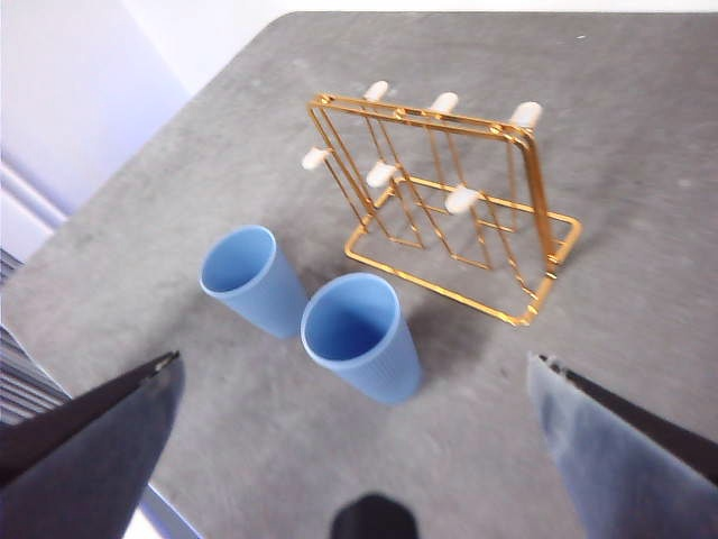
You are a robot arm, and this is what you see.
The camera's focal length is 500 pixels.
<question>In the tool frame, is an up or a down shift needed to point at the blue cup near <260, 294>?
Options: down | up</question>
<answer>down</answer>
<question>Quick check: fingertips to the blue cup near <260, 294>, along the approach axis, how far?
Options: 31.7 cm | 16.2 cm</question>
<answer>31.7 cm</answer>
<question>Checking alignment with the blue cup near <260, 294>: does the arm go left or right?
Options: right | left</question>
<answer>left</answer>
